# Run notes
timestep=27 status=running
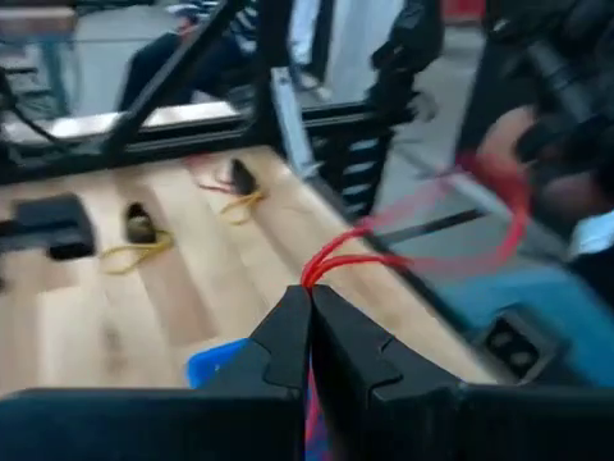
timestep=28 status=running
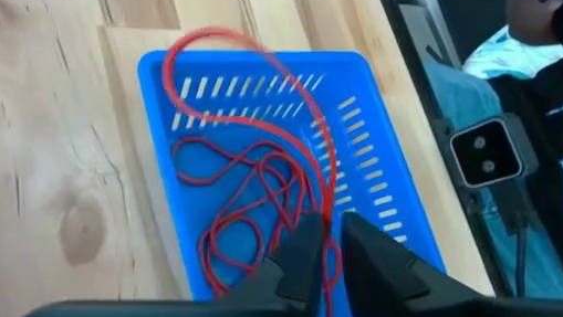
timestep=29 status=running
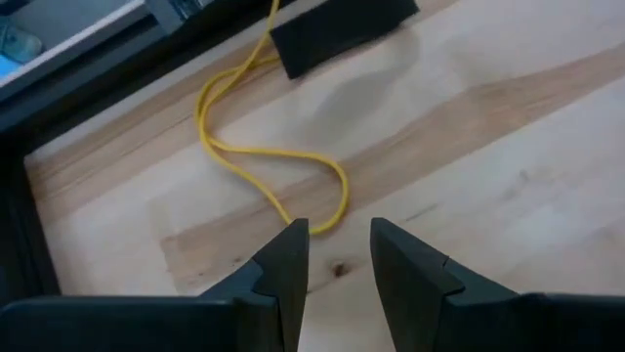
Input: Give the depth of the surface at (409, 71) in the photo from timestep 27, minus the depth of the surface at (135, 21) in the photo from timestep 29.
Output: 549mm.
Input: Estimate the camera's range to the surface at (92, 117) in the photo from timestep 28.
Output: Approx. 174mm.
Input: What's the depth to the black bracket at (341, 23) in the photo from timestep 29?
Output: Approx. 132mm.
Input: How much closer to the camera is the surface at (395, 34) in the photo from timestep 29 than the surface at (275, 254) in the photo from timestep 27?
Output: 289mm.
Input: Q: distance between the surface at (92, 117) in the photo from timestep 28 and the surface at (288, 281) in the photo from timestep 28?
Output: Approx. 149mm.
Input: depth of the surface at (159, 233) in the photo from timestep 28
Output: Approx. 170mm.
